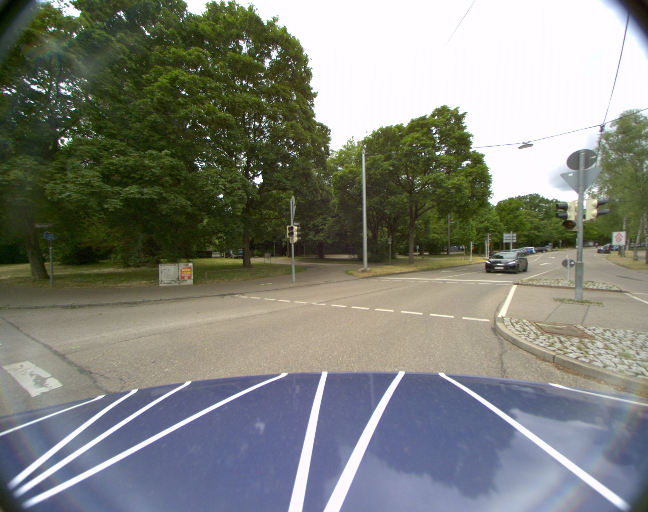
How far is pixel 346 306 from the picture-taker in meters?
8.06

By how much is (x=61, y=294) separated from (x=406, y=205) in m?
21.1

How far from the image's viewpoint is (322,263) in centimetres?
2787

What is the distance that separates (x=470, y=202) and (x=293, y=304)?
18302 mm

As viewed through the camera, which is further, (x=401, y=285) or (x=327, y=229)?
(x=327, y=229)

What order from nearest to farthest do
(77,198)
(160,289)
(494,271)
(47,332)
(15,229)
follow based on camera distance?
(47,332) < (77,198) < (160,289) < (15,229) < (494,271)

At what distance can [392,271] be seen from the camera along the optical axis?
768 inches

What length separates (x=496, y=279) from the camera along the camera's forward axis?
14.7 m

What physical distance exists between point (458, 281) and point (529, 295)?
5014mm

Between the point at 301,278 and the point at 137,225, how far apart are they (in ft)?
29.0

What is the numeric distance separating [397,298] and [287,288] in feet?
17.8

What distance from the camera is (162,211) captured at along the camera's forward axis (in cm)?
913

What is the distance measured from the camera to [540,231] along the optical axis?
65.0m

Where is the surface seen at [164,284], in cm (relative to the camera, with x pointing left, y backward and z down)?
(764, -1085, 123)

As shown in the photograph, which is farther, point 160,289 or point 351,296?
point 160,289

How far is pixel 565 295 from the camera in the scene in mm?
9073

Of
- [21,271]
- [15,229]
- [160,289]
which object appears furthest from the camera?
[21,271]

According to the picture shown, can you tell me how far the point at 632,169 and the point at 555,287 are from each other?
18529 millimetres

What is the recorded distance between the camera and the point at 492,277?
15.7m

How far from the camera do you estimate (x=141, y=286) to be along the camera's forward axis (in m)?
11.1

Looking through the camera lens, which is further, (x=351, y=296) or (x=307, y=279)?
(x=307, y=279)

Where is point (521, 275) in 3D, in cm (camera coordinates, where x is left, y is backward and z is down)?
(-1467, -1702, 123)

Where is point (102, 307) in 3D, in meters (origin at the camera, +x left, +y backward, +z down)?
(7.67, -7.82, 1.69)
